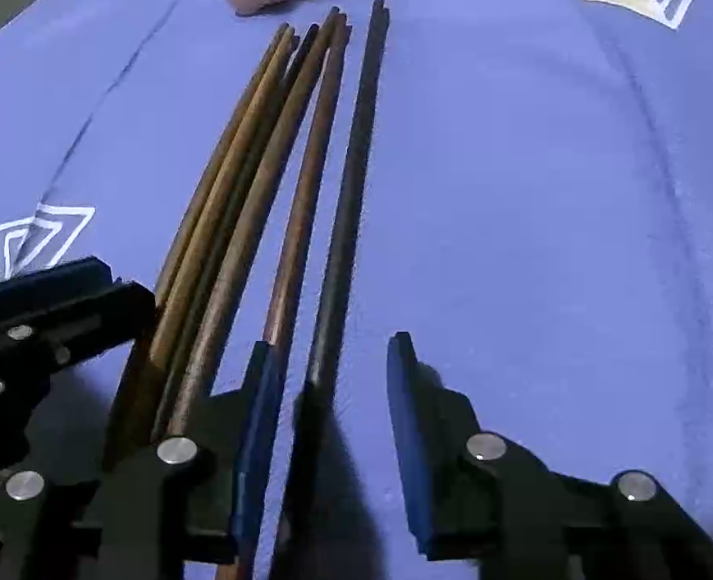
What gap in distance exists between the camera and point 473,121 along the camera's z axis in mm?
169

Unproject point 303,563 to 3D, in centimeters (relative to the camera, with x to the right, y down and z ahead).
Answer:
(-1.3, 7.1, 11.7)

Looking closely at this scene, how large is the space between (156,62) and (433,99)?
17.5cm

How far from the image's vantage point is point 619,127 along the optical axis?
150 millimetres

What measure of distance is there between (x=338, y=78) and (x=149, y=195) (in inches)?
3.71

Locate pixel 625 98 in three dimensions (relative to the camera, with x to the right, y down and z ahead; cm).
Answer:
(9.9, -6.6, 15.5)

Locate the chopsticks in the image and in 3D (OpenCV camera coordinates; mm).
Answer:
(260,173), at (-35, -42, 178)

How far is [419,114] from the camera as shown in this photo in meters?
0.177

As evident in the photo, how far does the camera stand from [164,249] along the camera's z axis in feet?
0.590

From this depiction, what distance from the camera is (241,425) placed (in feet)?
0.289

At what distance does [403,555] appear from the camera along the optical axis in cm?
11.2

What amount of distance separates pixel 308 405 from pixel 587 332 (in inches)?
3.07

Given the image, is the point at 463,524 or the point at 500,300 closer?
the point at 463,524

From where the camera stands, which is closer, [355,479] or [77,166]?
[355,479]

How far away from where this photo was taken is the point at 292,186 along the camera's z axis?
0.582 ft

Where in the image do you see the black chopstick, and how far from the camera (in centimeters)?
(349, 162), 17.4 centimeters

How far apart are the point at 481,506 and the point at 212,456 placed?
0.145 feet

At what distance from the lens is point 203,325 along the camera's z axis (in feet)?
0.502

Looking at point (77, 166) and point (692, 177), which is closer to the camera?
point (692, 177)
